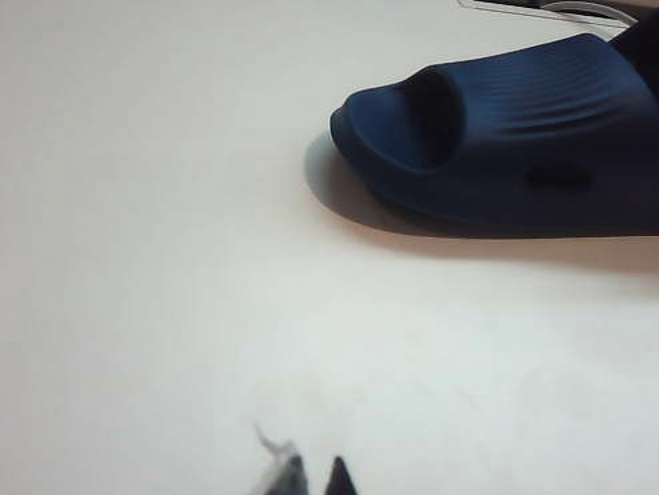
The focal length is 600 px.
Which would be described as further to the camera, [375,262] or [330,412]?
[375,262]

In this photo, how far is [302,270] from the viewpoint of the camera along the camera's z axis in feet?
0.865

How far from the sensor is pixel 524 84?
0.283 m

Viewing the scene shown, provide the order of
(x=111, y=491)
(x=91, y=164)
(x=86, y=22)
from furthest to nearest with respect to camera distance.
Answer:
(x=86, y=22), (x=91, y=164), (x=111, y=491)

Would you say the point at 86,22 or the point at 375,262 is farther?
the point at 86,22

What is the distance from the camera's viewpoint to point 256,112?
1.144ft

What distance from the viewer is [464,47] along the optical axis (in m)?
0.461

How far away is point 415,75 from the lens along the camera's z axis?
0.326m

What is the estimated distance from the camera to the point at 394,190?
28.0 cm

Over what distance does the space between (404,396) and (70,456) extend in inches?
4.37

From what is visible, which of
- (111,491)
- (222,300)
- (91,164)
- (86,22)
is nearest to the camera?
(111,491)

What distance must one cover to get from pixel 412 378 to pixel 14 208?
18.0 centimetres

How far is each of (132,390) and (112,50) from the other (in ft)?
0.794

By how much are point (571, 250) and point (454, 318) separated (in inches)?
3.47

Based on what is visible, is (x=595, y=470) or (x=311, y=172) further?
(x=311, y=172)

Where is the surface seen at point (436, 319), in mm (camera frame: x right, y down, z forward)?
(45, 30, 253)

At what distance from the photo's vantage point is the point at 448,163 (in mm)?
272

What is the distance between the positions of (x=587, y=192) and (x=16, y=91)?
296mm

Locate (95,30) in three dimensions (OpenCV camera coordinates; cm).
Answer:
(-14.5, -13.5, 38.8)

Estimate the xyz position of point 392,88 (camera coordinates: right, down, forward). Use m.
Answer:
(0.035, -0.087, 0.328)

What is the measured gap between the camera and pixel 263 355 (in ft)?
0.750

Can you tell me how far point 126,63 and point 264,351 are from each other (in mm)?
221

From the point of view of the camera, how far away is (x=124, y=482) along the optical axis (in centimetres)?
18.9
